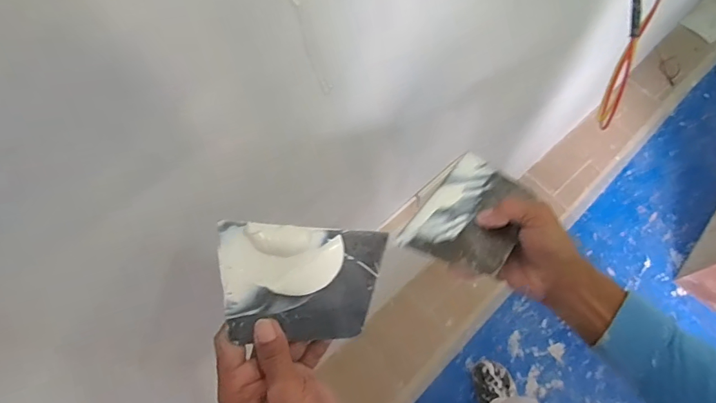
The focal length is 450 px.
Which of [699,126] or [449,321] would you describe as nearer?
[449,321]

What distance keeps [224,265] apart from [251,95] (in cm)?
13.3

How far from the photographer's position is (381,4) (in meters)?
0.387

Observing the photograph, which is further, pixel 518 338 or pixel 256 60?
pixel 518 338

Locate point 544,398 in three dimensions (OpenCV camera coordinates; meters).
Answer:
(0.572, 0.603, 1.342)

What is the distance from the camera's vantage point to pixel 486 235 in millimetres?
419

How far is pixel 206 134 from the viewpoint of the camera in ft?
1.208

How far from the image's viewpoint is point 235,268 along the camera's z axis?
373 millimetres

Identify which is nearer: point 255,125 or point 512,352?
point 255,125

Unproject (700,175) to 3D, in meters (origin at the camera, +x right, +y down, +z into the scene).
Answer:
(1.283, -0.097, 1.553)

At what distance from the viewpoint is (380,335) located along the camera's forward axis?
142.3 cm

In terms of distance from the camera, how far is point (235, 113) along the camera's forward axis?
365mm

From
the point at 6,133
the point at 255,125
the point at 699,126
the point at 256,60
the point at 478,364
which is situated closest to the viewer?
the point at 6,133

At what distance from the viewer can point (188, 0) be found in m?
0.285

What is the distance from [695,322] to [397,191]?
48.26 inches

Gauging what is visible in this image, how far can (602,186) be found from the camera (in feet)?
5.171

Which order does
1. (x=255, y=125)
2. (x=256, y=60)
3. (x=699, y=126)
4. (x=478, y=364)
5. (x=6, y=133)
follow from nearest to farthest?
(x=6, y=133) < (x=256, y=60) < (x=255, y=125) < (x=478, y=364) < (x=699, y=126)

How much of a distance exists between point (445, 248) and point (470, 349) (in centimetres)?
112.1

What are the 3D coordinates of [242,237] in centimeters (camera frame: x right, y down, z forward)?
(-8.9, 2.8, 37.3)

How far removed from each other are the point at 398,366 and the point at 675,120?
1.424 m

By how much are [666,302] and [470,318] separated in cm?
65.2

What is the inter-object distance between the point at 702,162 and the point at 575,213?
55.4 centimetres

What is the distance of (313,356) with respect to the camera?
0.414 m
